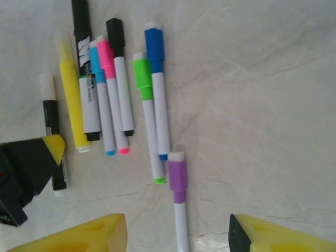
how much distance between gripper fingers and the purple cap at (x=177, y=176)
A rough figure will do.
approx. 112 mm

